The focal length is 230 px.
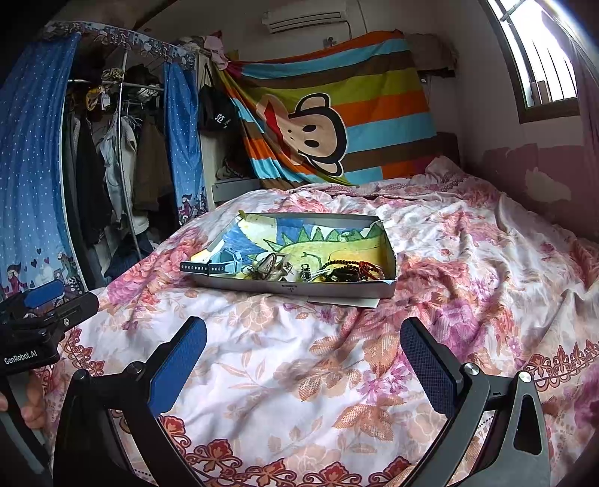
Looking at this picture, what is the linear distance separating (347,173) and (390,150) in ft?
1.259

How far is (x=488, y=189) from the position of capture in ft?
2.940

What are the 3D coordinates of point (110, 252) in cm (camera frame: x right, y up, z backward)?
(-120.1, 0.5, -108.4)

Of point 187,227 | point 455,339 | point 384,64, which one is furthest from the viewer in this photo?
point 384,64

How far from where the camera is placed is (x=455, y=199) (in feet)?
3.233

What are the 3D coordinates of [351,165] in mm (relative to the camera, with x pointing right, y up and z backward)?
(378, 647, -1595)

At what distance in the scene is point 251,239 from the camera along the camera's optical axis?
1.725 ft

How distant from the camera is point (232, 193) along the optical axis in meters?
1.515

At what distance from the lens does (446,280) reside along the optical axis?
30.0 centimetres

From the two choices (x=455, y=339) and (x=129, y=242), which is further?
(x=129, y=242)

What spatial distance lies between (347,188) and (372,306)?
1134 mm

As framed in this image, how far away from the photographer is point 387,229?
0.617 metres

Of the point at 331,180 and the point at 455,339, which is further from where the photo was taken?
the point at 331,180

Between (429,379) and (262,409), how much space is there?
0.149 metres

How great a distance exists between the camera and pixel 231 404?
17.1 centimetres

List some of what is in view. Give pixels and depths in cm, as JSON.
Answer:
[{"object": "shallow grey box", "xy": [337, 290], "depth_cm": 34.3}, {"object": "dark watch", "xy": [210, 266], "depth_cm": 35.7}]

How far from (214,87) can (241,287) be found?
5.354 ft

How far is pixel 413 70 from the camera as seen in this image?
48.49 inches
